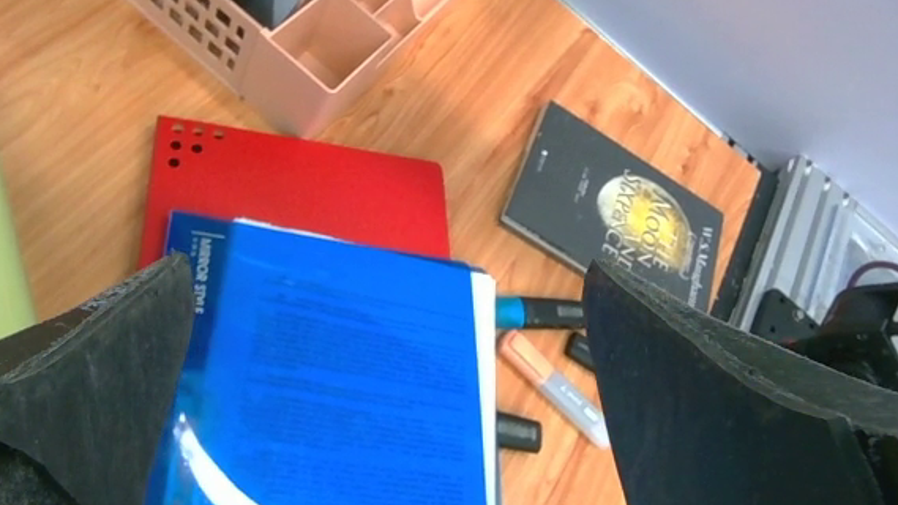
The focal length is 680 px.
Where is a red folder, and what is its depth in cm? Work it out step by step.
Pixel: (360, 196)
Opposite edges: (148, 191), (442, 184)
Apparent size = sqrt((442 - 148)**2 + (191 - 184)**2) = 294 px
Actual size ~ 23.5 cm
Depth = focal length * actual size / apparent size = 680 * 23.5 / 294 = 54.4 cm
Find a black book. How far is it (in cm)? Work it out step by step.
Pixel: (597, 207)
Opposite edges: (525, 161), (714, 278)
Apparent size = sqrt((714 - 525)**2 + (278 - 161)**2) = 222 px
Actual size ~ 21.7 cm
Depth = focal length * actual size / apparent size = 680 * 21.7 / 222 = 66.5 cm
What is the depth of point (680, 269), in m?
0.639
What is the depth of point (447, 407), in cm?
48.9
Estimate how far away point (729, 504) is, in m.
0.086
